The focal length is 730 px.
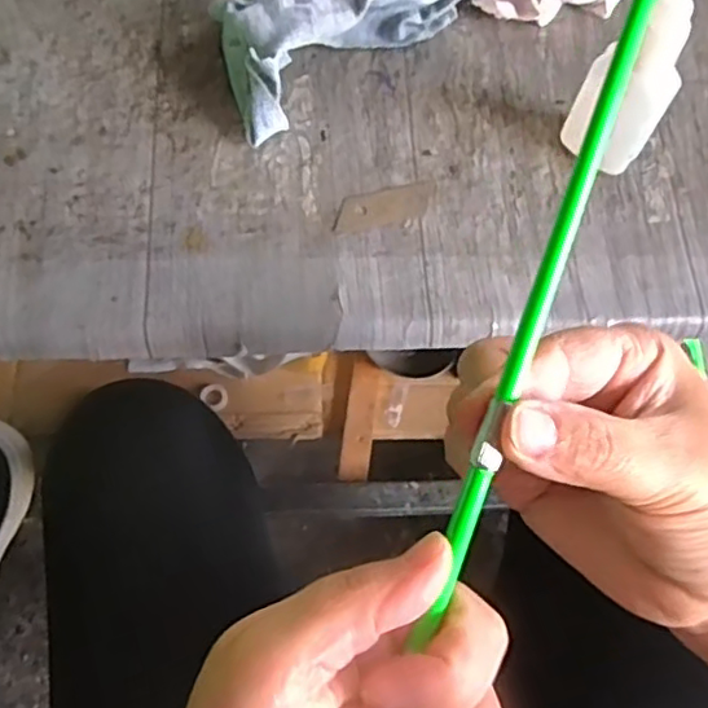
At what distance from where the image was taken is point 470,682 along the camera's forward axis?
17.5cm

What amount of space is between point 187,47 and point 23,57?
80mm

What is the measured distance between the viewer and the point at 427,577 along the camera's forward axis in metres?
0.179

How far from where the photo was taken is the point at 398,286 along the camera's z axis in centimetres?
32.6

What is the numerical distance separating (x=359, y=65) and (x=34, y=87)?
6.27 inches

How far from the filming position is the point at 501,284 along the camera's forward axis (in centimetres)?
33.1

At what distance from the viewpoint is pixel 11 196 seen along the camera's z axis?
0.333 meters

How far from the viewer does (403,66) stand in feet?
1.223

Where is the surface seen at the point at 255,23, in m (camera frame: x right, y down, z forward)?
(-0.045, -0.148, 0.335)

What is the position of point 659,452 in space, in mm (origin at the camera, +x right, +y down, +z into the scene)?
(80, 26, 194)

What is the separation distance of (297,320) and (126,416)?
190 mm

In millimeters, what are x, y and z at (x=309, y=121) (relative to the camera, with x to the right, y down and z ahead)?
(-22, -112, 357)

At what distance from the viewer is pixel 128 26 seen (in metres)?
0.373

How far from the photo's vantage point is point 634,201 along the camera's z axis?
0.349 m

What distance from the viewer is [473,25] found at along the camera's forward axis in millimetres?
385

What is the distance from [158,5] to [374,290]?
7.60 inches
